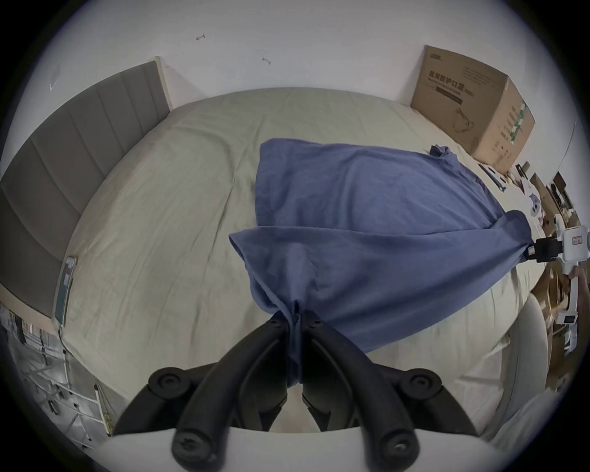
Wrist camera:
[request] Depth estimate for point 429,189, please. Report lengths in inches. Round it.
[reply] ~10 inches
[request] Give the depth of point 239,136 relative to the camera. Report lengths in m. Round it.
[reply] ~0.36 meters
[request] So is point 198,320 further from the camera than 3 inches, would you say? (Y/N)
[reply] Y
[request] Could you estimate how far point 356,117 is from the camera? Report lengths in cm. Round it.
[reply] ~45 centimeters
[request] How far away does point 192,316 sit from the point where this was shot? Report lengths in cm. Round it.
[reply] ~15 centimeters
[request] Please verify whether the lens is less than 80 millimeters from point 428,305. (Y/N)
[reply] N
